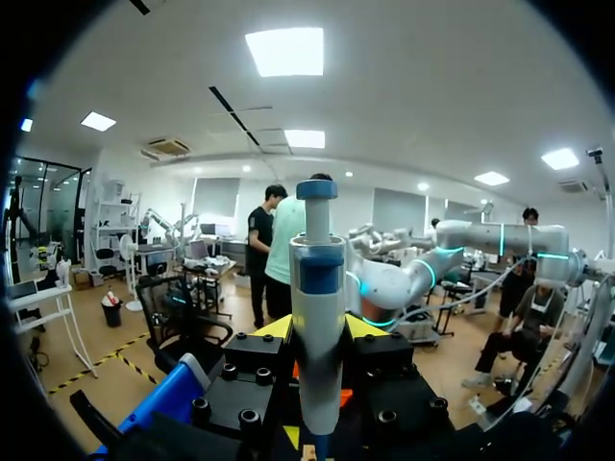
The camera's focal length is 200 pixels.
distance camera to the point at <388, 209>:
531 cm
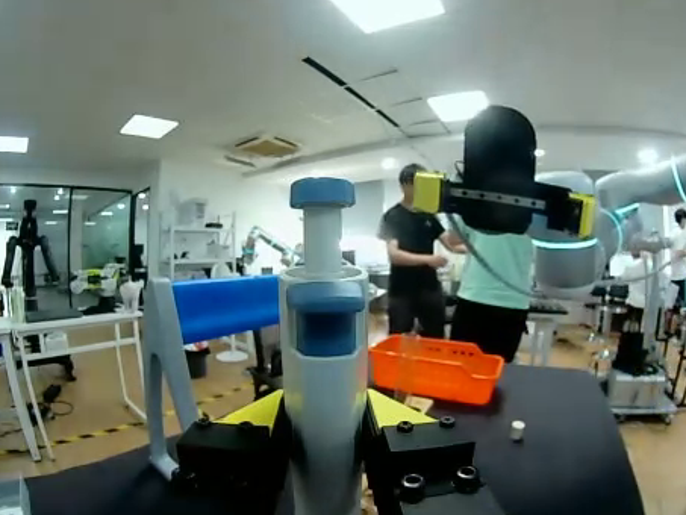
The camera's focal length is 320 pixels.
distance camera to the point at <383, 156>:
458 cm
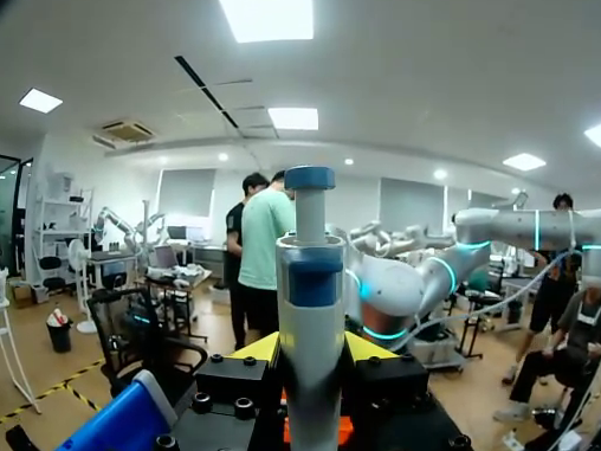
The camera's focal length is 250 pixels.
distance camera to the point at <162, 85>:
207 cm
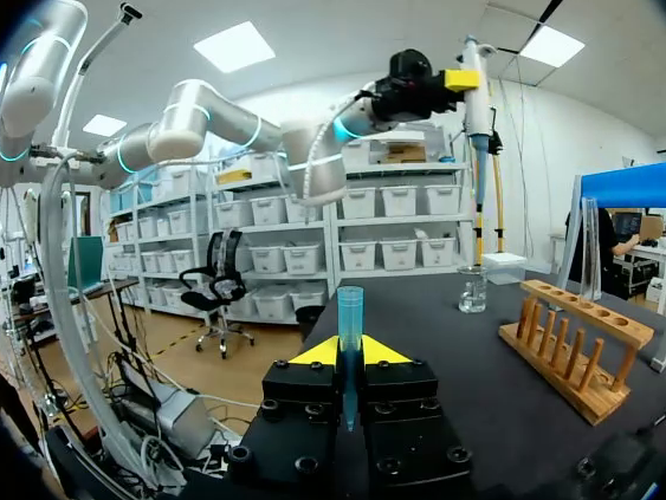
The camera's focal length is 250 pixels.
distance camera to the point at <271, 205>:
206 cm
